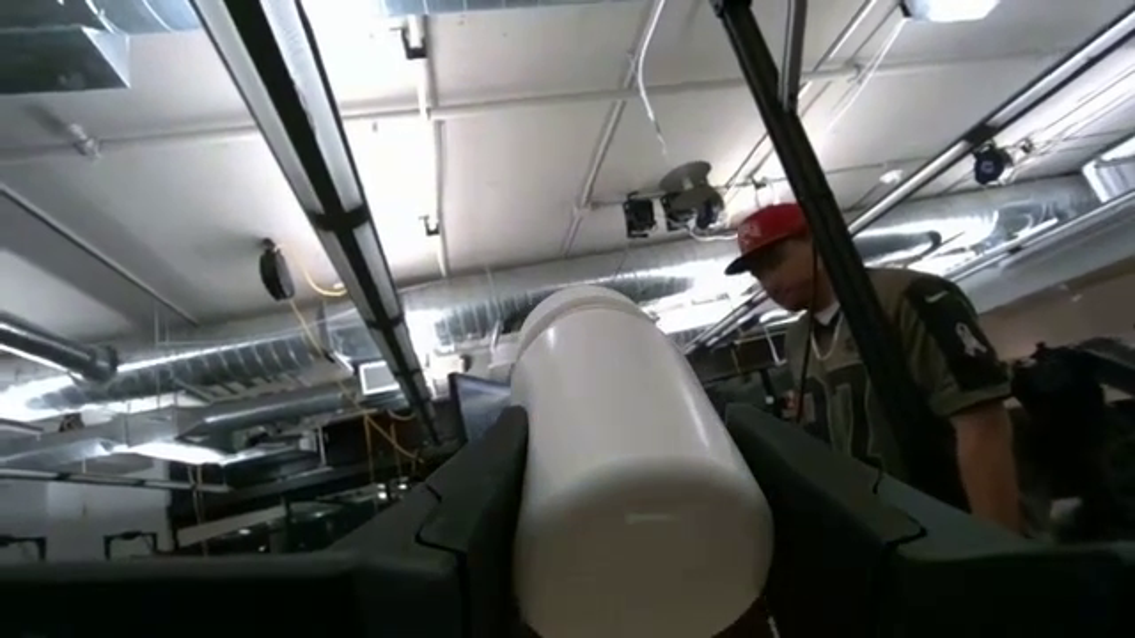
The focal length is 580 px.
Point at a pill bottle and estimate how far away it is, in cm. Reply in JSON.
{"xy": [619, 463], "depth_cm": 7.4}
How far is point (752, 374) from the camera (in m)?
5.952
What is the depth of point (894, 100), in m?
3.688
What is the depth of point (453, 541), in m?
0.061
